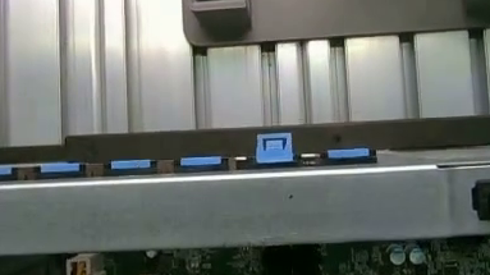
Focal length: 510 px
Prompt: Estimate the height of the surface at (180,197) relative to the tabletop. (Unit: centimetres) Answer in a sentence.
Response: It's 17.0 centimetres up.

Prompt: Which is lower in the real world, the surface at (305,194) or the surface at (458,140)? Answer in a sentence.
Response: It's the surface at (458,140).

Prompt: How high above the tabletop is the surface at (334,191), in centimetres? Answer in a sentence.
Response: Its height is 17.0 centimetres.

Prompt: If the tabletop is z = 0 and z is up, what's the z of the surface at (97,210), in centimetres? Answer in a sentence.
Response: It's 17.0 centimetres up.

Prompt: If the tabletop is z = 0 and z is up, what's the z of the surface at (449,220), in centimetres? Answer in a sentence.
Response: It's 16.9 centimetres up.

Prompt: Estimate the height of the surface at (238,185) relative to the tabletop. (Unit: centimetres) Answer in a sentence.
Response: It's 17.0 centimetres up.

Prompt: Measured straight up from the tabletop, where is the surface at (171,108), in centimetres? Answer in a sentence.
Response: Its height is 0.0 centimetres.

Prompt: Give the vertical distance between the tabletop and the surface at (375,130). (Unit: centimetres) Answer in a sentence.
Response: Its height is 1.5 centimetres.

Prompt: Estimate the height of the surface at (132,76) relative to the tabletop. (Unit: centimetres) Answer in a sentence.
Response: Its height is 0.0 centimetres.

